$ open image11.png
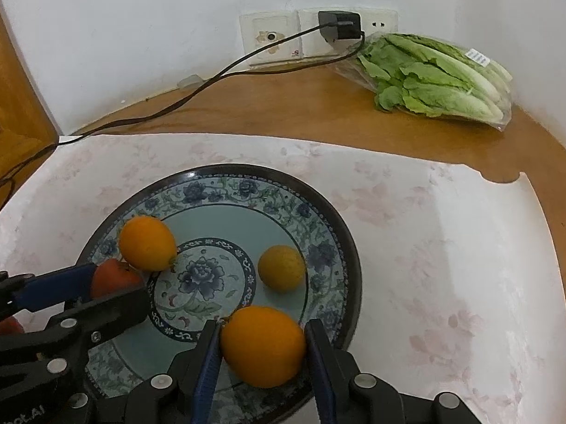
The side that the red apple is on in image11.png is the left.
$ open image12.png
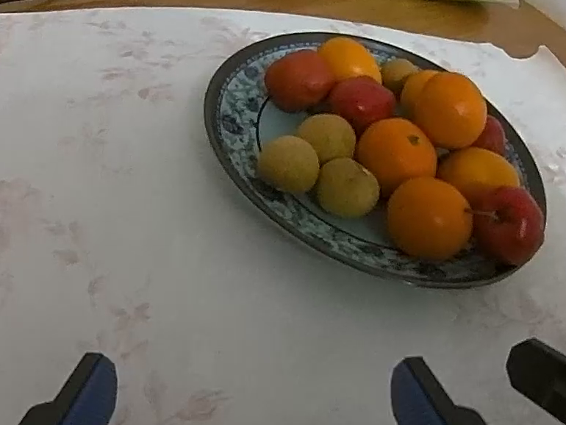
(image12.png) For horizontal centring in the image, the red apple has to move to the left.
